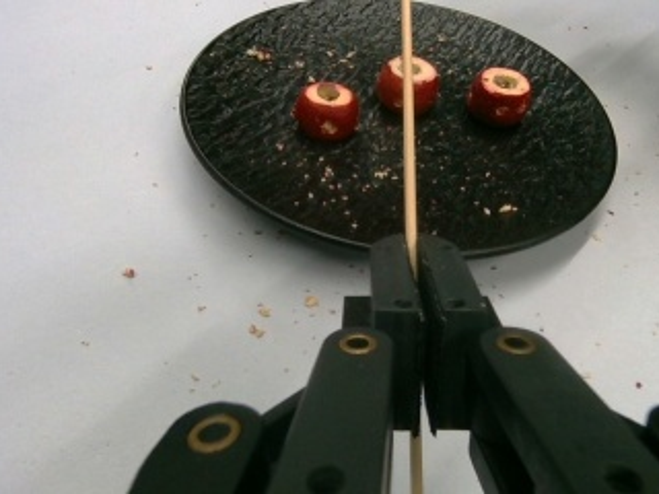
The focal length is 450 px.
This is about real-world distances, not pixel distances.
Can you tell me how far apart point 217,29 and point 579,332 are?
27.2 cm

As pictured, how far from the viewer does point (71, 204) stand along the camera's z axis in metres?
0.19

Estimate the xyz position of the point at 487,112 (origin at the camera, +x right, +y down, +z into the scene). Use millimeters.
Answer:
(79, -68, 218)

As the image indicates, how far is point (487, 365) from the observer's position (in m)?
0.07

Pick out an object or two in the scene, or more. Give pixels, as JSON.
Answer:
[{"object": "thin wooden skewer", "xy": [406, 124]}]

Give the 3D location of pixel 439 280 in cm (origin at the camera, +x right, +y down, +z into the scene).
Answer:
(2.1, 0.6, 8.4)

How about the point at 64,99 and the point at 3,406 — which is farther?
the point at 64,99

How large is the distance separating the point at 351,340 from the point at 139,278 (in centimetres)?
12.3

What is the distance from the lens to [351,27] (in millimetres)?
272

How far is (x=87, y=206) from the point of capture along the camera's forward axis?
194 millimetres

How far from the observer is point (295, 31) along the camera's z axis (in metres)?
0.26

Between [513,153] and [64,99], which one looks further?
[64,99]

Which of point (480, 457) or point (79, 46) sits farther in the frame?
point (79, 46)

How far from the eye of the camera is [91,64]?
0.26 m

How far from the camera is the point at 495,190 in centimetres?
19.1

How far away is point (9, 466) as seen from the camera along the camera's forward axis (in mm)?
132

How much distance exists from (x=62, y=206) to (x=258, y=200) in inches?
3.46
